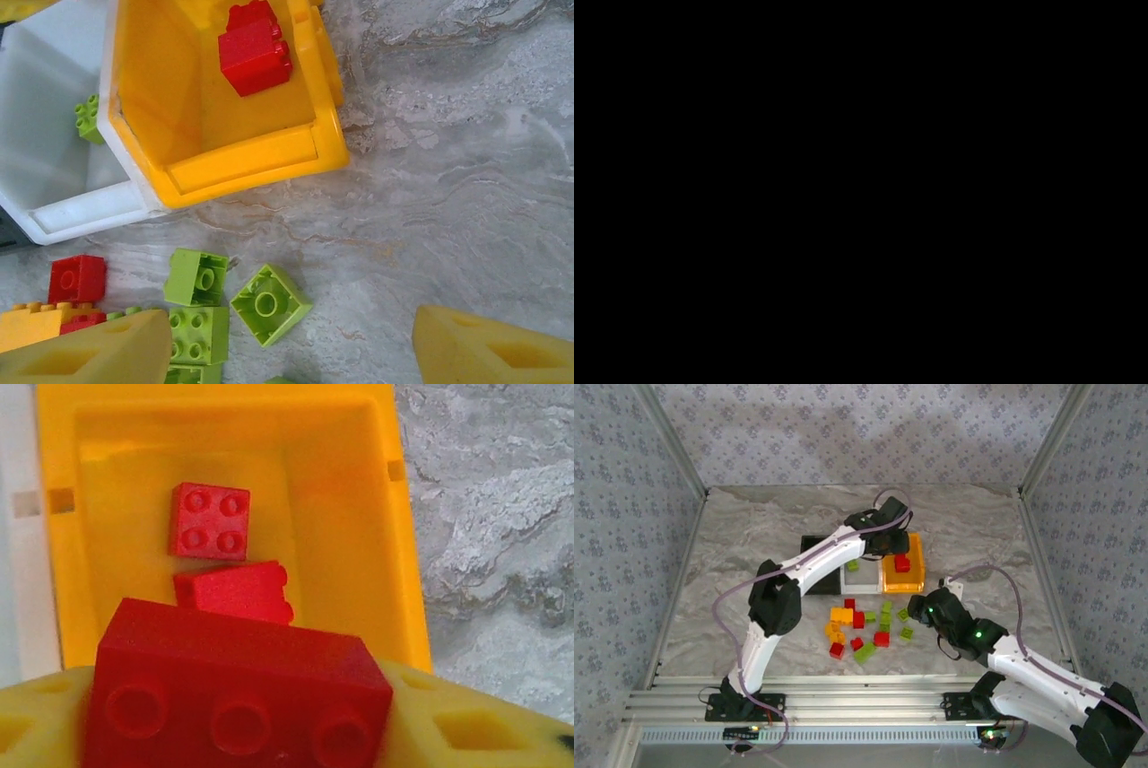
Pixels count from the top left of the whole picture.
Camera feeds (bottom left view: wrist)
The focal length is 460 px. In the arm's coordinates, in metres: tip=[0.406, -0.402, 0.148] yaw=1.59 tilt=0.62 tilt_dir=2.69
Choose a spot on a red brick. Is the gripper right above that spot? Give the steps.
Red brick: pixel (233, 693)
Going straight down, the gripper lands at: (227, 689)
Gap right in the picture ≈ -0.007 m
Gap up in the picture ≈ 0.005 m
Picture right, in the arm's axes = (cos(yaw), sin(yaw)) = (cos(1.59), sin(1.59)) = (-0.019, 1.000)
Picture up, in the arm's axes = (-sin(yaw), cos(yaw)) = (-1.000, -0.019)
Move = gap right × picture right + gap up × picture up = -0.007 × (-0.019, 1.000) + 0.005 × (-1.000, -0.019) = (-0.005, -0.007) m
Target = tip + move = (0.406, -0.402) + (-0.005, -0.007) = (0.401, -0.409) m
Length of the move = √((-0.005)² + (-0.007)²) = 0.009 m
Lined up (within 0.02 m)? 0.009 < 0.02, so yes
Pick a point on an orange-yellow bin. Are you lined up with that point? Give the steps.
Orange-yellow bin: pixel (63, 587)
Going straight down, the gripper lands at: (227, 689)
Gap right in the picture ≈ -0.034 m
Gap up in the picture ≈ 0.019 m
Picture right, in the arm's axes = (cos(yaw), sin(yaw)) = (cos(1.59), sin(1.59)) = (-0.019, 1.000)
Picture up, in the arm's axes = (-sin(yaw), cos(yaw)) = (-1.000, -0.019)
Move = gap right × picture right + gap up × picture up = -0.034 × (-0.019, 1.000) + 0.019 × (-1.000, -0.019) = (-0.018, -0.034) m
Target = tip + move = (0.406, -0.402) + (-0.018, -0.034) = (0.388, -0.436) m
Length of the move = √((-0.018)² + (-0.034)²) = 0.038 m
Lined up (within 0.02 m)? 0.038 ≥ 0.02, so no
